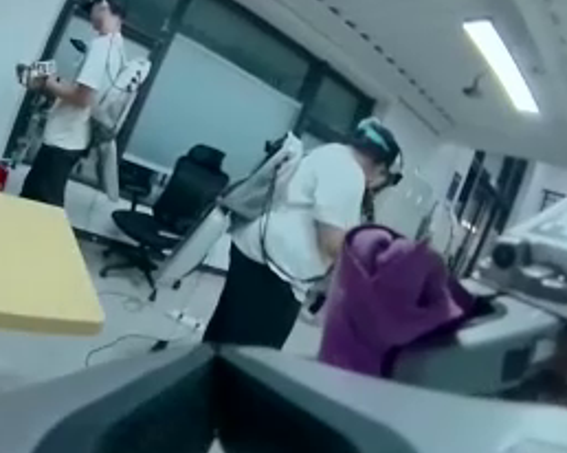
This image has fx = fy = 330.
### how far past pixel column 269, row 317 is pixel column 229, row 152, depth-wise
Something like 207 cm.

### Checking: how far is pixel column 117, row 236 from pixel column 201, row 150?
That's roughly 107 cm.

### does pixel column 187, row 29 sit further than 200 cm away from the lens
yes

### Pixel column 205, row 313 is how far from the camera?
The depth is 239 cm.

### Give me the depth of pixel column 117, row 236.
Looks like 265 cm.

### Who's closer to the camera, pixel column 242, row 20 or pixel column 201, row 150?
That would be pixel column 201, row 150.

